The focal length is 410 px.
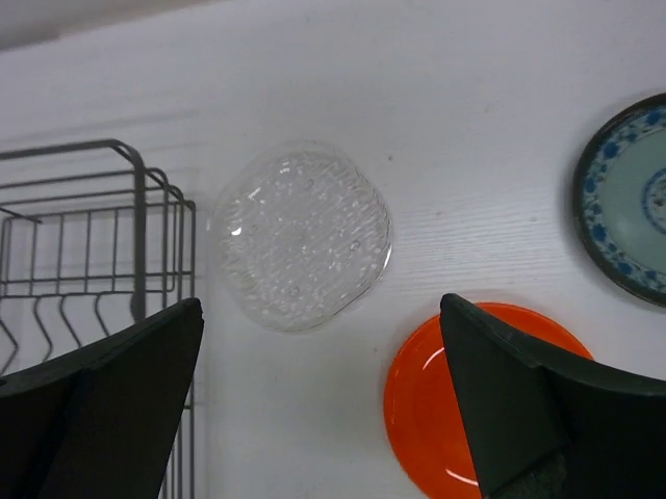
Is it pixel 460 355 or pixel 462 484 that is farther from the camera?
pixel 462 484

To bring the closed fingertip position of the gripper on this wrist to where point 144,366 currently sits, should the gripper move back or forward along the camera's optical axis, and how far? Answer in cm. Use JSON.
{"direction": "back", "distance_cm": 4.6}

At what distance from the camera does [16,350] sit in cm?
40.4

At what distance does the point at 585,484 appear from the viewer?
67 millimetres

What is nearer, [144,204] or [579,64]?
[144,204]

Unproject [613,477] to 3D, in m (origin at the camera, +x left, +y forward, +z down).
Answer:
(-0.041, 0.060, 0.033)

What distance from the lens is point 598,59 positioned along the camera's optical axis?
30.4 cm

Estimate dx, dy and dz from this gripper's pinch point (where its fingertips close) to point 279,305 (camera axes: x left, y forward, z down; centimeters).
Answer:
(4.1, 19.5, 2.5)

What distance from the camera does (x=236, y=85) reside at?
14.73 inches

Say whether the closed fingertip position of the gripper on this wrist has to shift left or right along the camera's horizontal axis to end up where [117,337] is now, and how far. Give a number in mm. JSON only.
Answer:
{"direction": "left", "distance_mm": 51}

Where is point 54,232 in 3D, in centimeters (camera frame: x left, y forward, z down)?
(28.1, 40.8, -2.0)

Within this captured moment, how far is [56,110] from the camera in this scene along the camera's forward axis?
1.387 ft

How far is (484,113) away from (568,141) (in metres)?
0.065

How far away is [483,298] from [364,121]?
172 mm

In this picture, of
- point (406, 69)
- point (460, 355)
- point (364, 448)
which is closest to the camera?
point (460, 355)

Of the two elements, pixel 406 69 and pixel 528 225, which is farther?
pixel 406 69

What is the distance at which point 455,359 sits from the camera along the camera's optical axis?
5.15 inches

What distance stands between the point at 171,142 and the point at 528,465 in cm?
38.8

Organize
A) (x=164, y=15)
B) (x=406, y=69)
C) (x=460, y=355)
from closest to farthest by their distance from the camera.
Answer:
(x=460, y=355) → (x=406, y=69) → (x=164, y=15)

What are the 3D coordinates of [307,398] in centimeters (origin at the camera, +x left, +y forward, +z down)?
(2.2, 33.1, 11.8)

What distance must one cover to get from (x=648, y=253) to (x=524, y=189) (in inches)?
3.62

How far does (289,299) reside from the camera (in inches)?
13.47

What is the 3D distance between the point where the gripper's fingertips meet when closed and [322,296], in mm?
188

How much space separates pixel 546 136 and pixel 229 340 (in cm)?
30.1

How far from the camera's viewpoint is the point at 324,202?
344 mm

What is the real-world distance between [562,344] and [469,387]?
0.199 meters

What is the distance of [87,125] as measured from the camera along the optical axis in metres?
0.411
